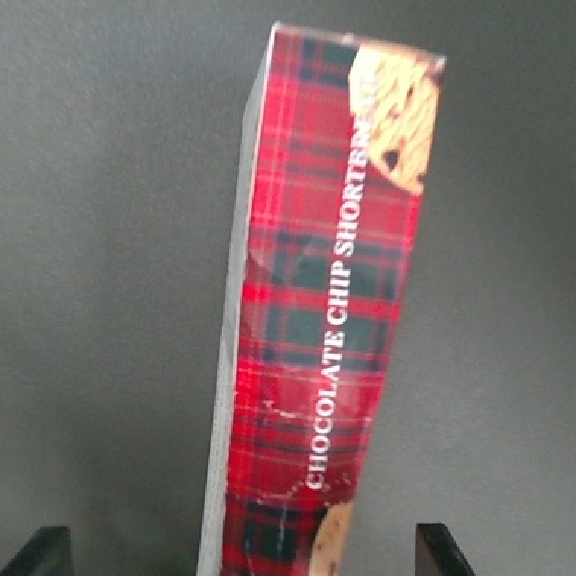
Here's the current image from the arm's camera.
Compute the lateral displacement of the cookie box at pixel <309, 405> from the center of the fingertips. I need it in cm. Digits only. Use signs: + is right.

+1.8

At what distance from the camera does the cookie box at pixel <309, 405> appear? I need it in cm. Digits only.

13.1

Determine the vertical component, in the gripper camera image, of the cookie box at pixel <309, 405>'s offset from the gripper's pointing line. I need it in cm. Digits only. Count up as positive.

+4.2

